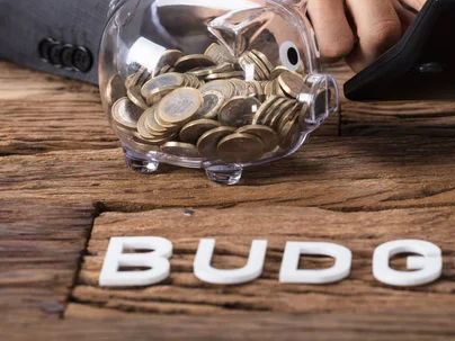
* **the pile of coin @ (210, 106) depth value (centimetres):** 65.5
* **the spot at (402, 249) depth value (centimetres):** 61.5
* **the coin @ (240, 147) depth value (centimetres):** 66.4
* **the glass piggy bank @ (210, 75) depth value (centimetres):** 67.0
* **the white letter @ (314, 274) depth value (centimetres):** 59.5
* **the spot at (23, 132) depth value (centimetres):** 75.4
